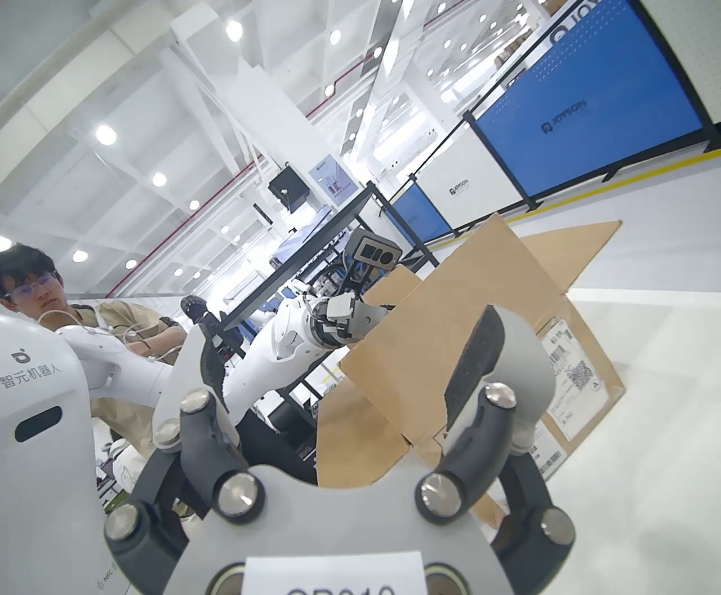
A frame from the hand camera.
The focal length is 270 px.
### Estimate depth: the spot at [649, 191]. (Unit: feet) Round it. Return JSON.
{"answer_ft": 5}

### Find the distance between the spot at [636, 394] and the camera. (Unit: feet) Round it. Return JSON.
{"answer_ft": 1}

### The spot at [601, 276] is how far from the camera? (Unit: feet) Round it. Return JSON.
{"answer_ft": 4}

